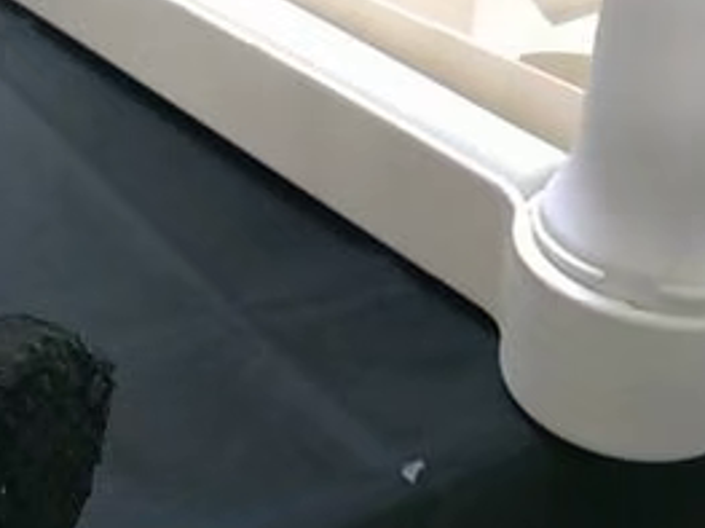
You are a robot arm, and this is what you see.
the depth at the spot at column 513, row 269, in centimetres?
22.9 cm
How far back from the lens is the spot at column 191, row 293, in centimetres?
25.3 cm
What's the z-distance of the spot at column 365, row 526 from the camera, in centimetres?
19.5 cm
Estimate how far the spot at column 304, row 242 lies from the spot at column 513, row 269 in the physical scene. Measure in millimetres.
65 mm
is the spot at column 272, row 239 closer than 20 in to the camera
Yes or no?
Yes
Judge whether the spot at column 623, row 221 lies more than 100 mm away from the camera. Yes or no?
Yes
